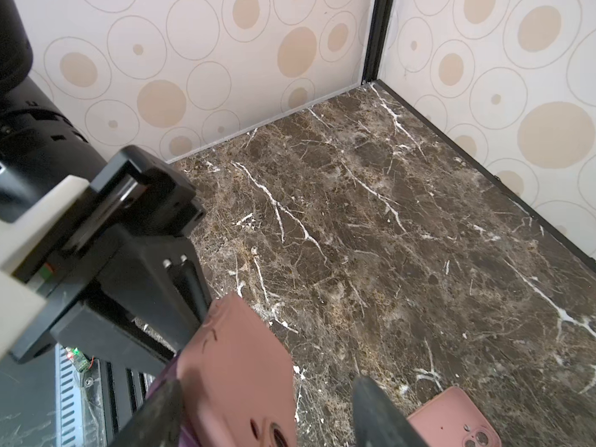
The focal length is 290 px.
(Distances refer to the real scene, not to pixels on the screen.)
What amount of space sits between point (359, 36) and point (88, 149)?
779mm

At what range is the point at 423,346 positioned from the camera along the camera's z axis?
0.438m

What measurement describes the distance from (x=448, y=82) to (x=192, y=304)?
70.5 centimetres

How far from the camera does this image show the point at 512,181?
0.609 m

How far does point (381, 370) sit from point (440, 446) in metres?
0.099

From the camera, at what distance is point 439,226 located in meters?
0.547

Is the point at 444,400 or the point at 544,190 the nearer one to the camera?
the point at 444,400

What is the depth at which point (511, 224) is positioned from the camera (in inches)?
21.61

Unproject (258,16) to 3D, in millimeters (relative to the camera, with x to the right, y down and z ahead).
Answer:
(-85, -399, 592)

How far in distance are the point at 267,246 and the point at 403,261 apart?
0.776ft

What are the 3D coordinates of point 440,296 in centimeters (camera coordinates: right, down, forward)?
(22.3, 10.9, 47.8)

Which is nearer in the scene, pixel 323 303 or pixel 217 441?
pixel 217 441

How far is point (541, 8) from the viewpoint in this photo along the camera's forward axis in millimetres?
479

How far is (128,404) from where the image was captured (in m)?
0.385

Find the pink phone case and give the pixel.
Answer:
(235, 387)

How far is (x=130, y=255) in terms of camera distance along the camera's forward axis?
109mm

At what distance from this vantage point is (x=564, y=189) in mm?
539

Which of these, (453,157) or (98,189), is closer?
(98,189)
